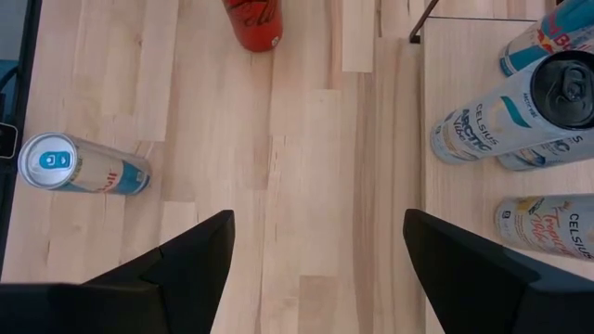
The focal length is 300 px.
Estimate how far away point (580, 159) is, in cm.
25.7
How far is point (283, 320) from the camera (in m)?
0.369
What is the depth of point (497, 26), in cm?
36.1
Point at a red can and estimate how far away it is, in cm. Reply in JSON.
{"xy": [254, 14], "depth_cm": 32.9}
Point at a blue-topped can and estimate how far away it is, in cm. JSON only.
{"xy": [561, 32], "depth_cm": 27.0}
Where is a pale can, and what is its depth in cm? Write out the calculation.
Location: (543, 223)
Edge pixels: (544, 196), (544, 251)
Apparent size = 251 − 196 = 55 px
Real size ≈ 5.1 cm
Distance = focal length × real size / apparent size = 300 × 5.1 / 55 = 27.8 cm
